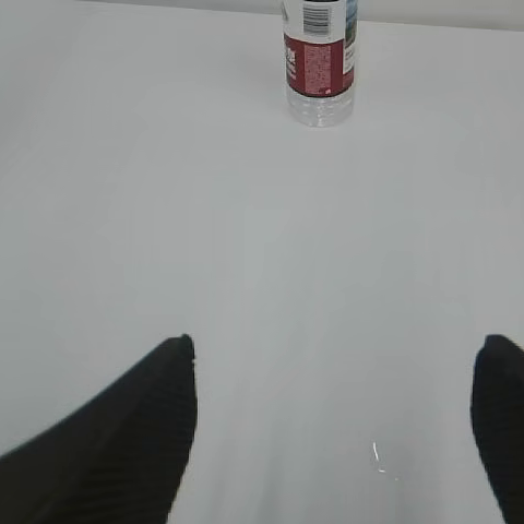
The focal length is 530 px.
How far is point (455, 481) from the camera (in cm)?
31.6
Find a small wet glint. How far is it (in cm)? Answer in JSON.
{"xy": [376, 456], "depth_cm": 32.4}
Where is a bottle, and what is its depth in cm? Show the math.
Location: (320, 61)
Endpoints: (285, 63), (354, 63)
Span in the image = 354 - 285 = 69 px
Physical span ~ 6.0 cm
Depth = focal length * physical span / span in the image = 530 * 6.0 / 69 = 46.1 cm
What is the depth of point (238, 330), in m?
0.373
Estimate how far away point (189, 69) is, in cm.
55.2
